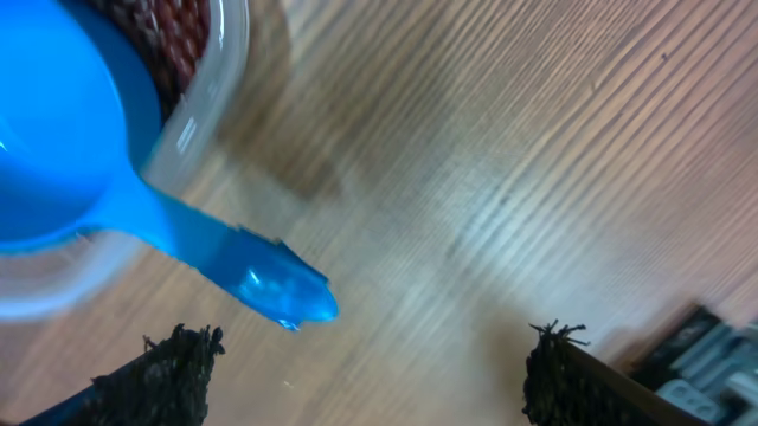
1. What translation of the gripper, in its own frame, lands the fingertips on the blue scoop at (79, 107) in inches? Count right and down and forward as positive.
[-4.6, -1.8, +3.2]
